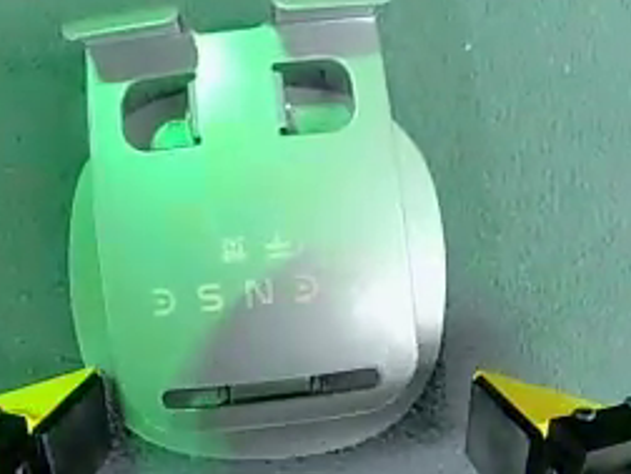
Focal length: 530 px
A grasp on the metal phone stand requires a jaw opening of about 8.3 centimeters.
